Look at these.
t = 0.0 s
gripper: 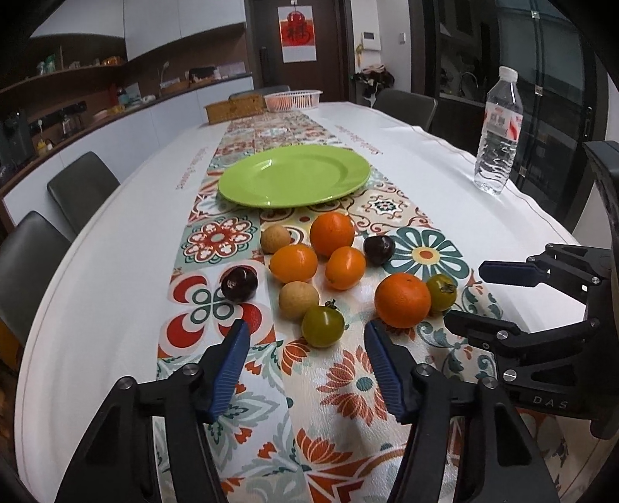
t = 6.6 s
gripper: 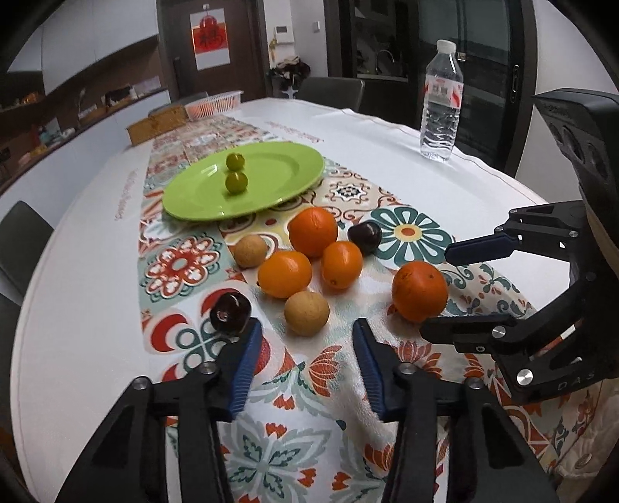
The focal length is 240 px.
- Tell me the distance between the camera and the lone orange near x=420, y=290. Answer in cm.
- The scene depth at the lone orange near x=420, y=290 is 13.1 cm.
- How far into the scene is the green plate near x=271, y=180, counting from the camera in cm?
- The green plate near x=271, y=180 has a depth from the camera of 28.6 cm.
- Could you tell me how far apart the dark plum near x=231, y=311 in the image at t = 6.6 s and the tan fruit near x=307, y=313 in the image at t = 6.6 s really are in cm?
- distance from the dark plum near x=231, y=311 in the image at t = 6.6 s to the tan fruit near x=307, y=313 in the image at t = 6.6 s is roughly 4.8 cm
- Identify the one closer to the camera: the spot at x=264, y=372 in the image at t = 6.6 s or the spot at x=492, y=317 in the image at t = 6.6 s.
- Checking the spot at x=264, y=372 in the image at t = 6.6 s against the spot at x=492, y=317 in the image at t = 6.6 s, the one with less depth is the spot at x=492, y=317 in the image at t = 6.6 s.
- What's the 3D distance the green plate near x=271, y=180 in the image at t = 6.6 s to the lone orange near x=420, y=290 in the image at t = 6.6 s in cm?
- The green plate near x=271, y=180 in the image at t = 6.6 s and the lone orange near x=420, y=290 in the image at t = 6.6 s are 22.6 cm apart.
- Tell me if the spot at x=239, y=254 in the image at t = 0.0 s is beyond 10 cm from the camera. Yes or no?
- Yes.
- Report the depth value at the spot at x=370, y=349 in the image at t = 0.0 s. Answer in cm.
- As far as I can tell, the spot at x=370, y=349 in the image at t = 0.0 s is 11.3 cm from the camera.
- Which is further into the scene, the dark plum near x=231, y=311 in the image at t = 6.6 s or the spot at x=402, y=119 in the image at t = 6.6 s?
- Of the dark plum near x=231, y=311 in the image at t = 6.6 s and the spot at x=402, y=119 in the image at t = 6.6 s, the more distant from the viewpoint is the spot at x=402, y=119 in the image at t = 6.6 s.
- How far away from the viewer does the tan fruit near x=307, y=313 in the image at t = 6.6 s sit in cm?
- From the lens, the tan fruit near x=307, y=313 in the image at t = 6.6 s is about 13.6 cm away.
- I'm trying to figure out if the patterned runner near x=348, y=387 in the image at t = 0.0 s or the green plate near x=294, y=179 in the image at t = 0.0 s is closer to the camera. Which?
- Out of the patterned runner near x=348, y=387 in the image at t = 0.0 s and the green plate near x=294, y=179 in the image at t = 0.0 s, closest to the camera is the patterned runner.
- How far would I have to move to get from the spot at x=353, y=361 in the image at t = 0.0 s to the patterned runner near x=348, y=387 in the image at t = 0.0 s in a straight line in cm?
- In the real scene, the spot at x=353, y=361 in the image at t = 0.0 s and the patterned runner near x=348, y=387 in the image at t = 0.0 s are separated by 1.9 cm, point to point.
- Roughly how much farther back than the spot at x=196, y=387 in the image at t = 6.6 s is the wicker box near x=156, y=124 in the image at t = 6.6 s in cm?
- Taking the spot at x=196, y=387 in the image at t = 6.6 s as the reference, the wicker box near x=156, y=124 in the image at t = 6.6 s is farther away by 63.1 cm.
